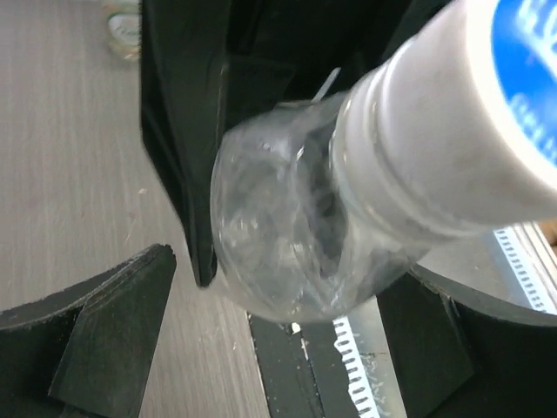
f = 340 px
The surface at (358,58) lies at roughly 13 cm from the camera.
Between the surface at (152,157) and the surface at (59,53), the lens is nearest to the surface at (152,157).
The camera is separated from the surface at (105,360) by 9 cm.
The distance between the lens and the surface at (416,327) is 10 cm.
Checking the surface at (63,293) against the surface at (35,68), the one with less depth is the surface at (63,293).
